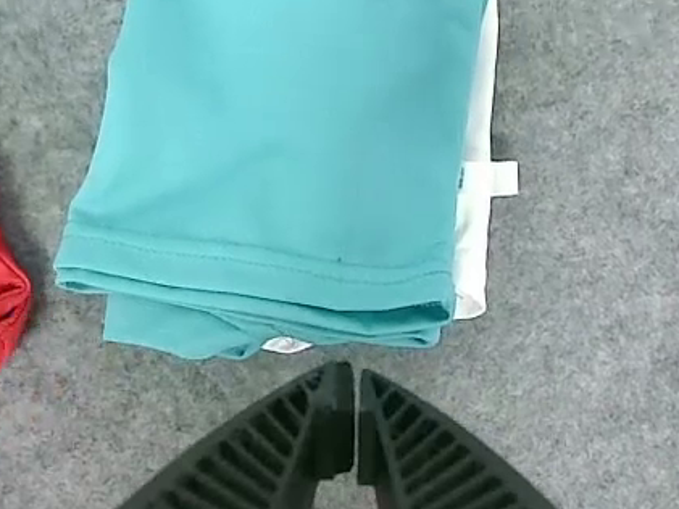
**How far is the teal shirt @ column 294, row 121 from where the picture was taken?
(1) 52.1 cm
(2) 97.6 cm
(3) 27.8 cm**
(3) 27.8 cm

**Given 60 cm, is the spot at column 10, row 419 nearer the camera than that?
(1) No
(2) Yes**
(2) Yes

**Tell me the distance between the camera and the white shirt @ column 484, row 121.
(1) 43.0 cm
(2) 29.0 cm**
(2) 29.0 cm

